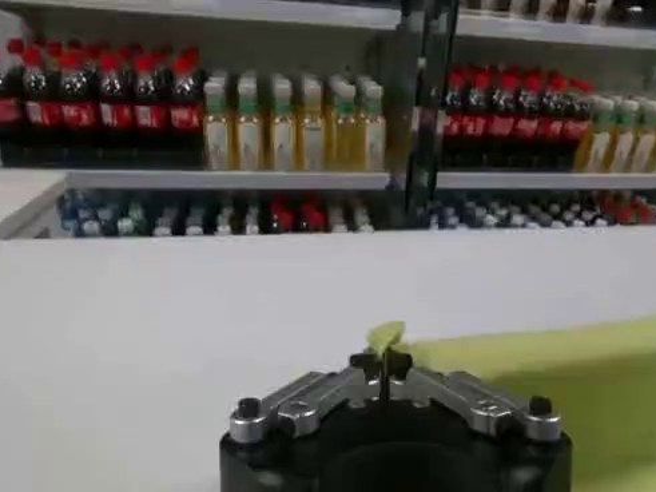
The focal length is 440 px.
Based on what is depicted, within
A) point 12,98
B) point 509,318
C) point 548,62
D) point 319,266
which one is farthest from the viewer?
point 548,62

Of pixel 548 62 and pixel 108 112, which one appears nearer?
pixel 108 112

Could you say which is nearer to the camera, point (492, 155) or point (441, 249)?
point (441, 249)

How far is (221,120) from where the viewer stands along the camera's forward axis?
1.00 metres

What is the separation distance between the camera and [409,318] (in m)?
0.41

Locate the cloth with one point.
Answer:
[592, 387]

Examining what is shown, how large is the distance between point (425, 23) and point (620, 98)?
66.1 cm

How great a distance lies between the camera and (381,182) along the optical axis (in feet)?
3.51

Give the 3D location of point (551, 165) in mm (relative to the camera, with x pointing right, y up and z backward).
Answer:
(607, 220, -1163)

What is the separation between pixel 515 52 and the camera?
129.8 centimetres

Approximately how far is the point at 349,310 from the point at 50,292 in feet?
0.93

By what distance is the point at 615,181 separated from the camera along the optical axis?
115.5 cm

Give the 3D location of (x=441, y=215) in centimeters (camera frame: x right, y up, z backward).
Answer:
(33.6, 8.8, -128.4)

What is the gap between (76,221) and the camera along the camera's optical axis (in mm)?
1097

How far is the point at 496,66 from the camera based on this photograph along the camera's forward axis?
1287 mm

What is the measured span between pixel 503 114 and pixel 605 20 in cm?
34.0

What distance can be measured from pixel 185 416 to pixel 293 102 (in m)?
0.87

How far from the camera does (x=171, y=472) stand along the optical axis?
10.16 inches
